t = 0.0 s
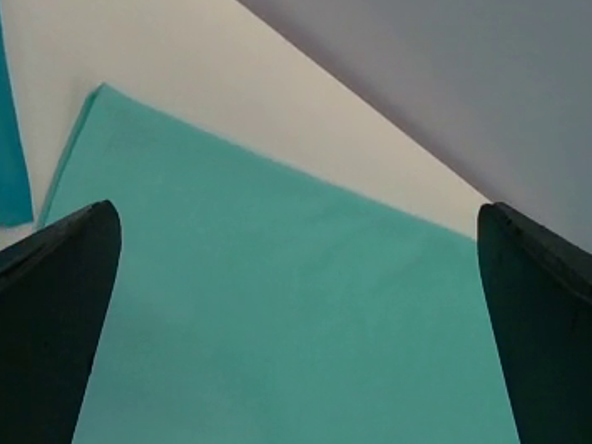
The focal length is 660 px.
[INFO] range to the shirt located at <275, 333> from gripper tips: 10.5 inches
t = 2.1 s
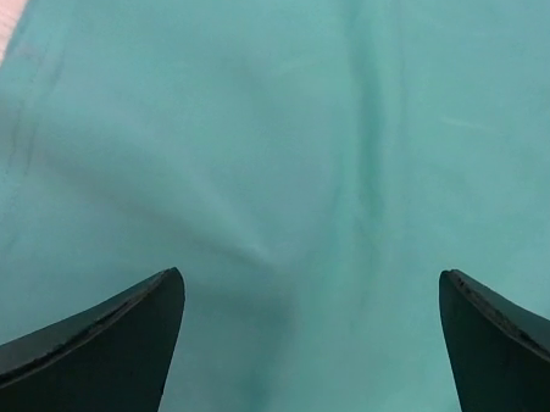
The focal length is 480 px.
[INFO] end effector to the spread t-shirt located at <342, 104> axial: 5.0 inches
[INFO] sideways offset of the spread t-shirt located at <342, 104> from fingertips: right 0.4 inches
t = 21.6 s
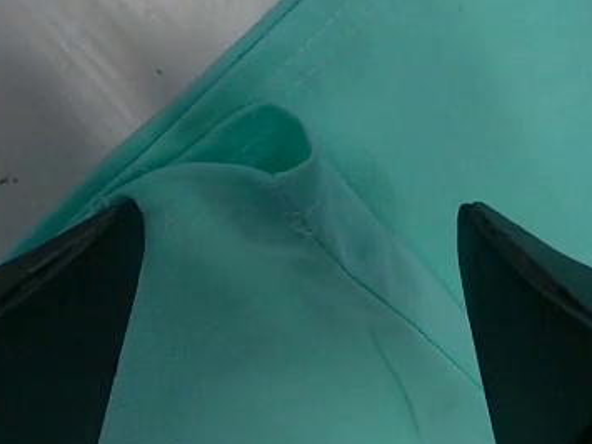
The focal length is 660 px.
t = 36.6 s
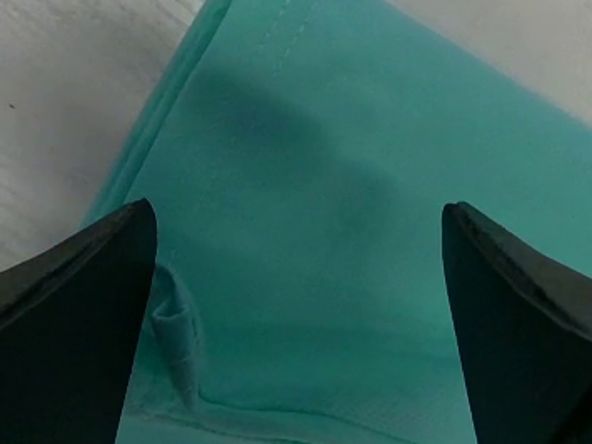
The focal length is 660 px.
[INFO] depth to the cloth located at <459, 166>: 7.6 inches
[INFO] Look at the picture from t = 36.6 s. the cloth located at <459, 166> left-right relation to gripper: right
